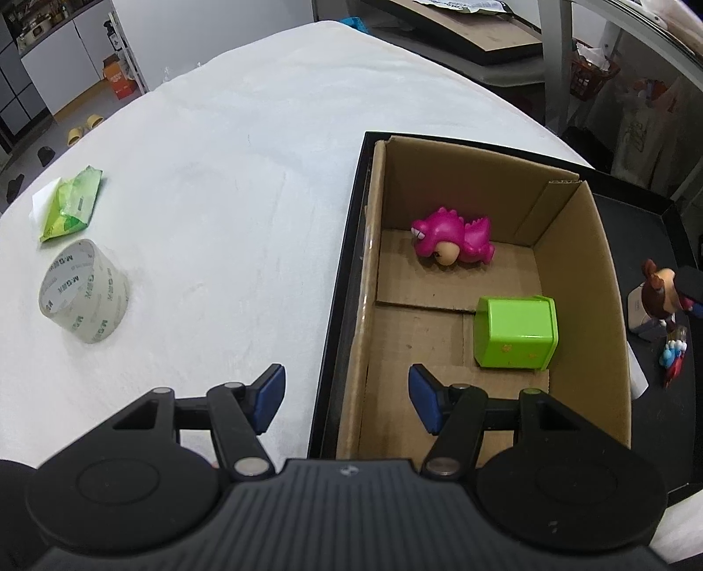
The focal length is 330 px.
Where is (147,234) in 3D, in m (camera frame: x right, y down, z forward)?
(-0.213, -0.062, 0.297)

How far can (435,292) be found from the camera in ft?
0.79

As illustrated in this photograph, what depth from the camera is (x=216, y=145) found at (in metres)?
0.35

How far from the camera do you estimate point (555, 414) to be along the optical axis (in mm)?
76

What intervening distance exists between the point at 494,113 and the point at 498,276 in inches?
10.11

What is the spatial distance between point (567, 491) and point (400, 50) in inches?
23.79

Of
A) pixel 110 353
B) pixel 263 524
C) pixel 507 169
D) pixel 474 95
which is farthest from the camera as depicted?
pixel 474 95

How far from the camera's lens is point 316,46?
0.47 meters

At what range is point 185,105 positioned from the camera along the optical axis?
1.354ft

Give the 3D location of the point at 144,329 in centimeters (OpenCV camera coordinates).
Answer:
(-17.9, 3.2, 24.8)

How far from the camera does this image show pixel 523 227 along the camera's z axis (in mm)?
234

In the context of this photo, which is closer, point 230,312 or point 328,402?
point 328,402

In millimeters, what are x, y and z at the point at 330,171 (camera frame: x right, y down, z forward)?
(-17, -123, 314)

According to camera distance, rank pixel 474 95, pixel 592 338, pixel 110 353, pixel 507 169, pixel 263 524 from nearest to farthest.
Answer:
pixel 263 524, pixel 592 338, pixel 507 169, pixel 110 353, pixel 474 95

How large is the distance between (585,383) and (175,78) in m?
0.75

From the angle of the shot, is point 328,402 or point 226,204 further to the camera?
point 226,204

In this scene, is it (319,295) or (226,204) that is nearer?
(319,295)

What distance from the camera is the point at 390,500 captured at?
0.05 meters

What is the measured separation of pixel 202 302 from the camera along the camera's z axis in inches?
10.09

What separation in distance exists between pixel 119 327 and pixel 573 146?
906 millimetres

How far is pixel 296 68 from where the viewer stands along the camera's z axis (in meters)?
0.43

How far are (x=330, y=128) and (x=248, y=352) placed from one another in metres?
0.27
